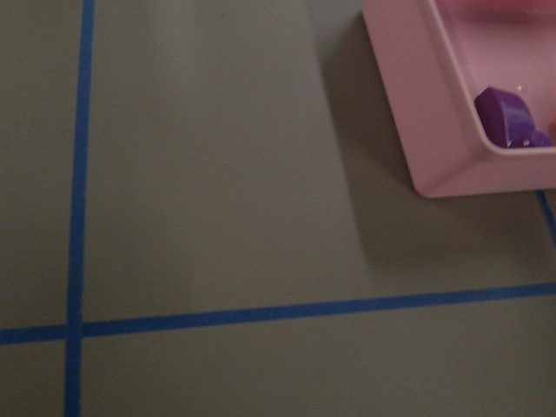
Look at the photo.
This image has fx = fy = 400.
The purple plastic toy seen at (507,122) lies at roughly 14 in from the camera.
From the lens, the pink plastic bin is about 13 in away.
